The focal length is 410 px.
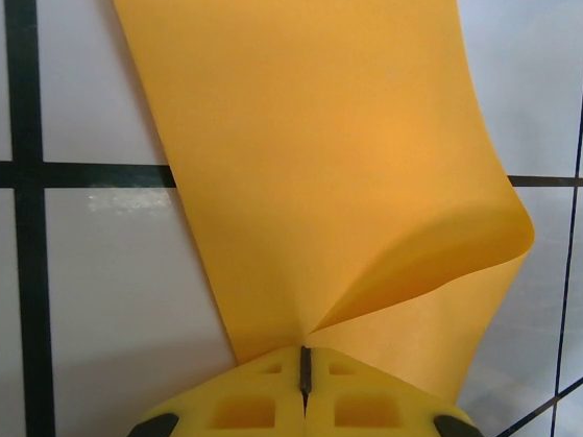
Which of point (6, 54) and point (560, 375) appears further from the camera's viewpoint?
point (560, 375)

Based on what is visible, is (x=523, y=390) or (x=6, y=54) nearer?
(x=6, y=54)

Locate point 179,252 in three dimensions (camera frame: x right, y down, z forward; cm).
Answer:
(-2.1, 0.6, 7.7)

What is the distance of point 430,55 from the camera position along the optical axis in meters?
0.110

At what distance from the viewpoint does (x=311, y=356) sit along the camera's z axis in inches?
3.33

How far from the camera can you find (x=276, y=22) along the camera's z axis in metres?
0.083

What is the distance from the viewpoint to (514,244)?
14.2 cm

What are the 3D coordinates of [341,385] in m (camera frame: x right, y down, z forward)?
(0.009, 0.030, 0.073)

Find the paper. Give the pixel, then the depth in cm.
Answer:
[322,142], 9.2 cm

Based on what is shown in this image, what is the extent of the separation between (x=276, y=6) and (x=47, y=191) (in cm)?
5.5

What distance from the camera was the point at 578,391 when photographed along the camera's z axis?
202 mm

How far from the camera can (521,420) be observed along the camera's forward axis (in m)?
0.169

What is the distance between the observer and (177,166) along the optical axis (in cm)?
7.5

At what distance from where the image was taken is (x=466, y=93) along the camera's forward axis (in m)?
0.121

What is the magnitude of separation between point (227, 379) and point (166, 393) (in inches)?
0.52

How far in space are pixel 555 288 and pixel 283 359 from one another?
0.482ft

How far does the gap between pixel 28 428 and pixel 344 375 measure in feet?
0.174

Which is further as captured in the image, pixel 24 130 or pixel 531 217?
pixel 531 217
